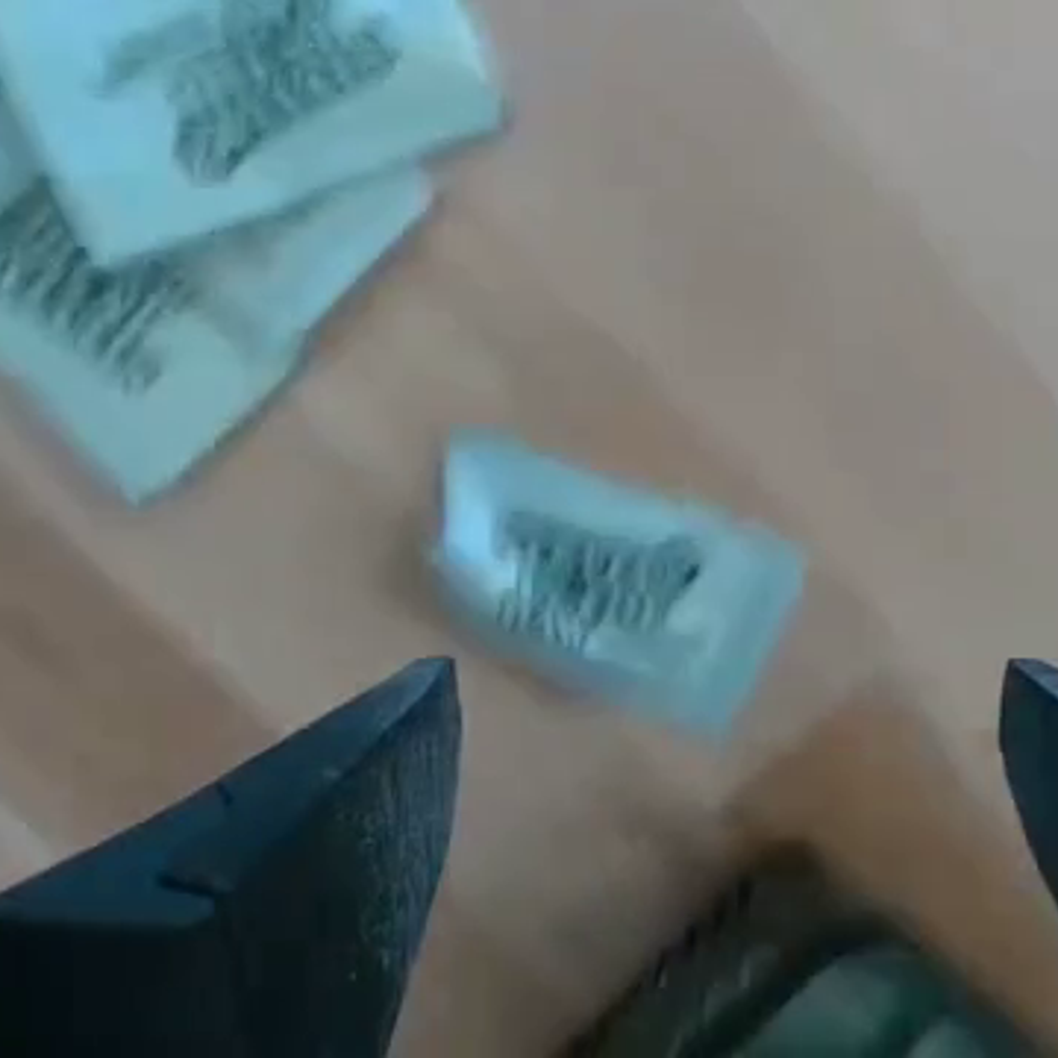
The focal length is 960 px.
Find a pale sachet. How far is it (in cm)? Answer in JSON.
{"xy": [210, 107], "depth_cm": 13.5}
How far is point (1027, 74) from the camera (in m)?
0.143
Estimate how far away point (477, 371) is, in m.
0.151
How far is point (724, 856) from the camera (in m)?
0.168
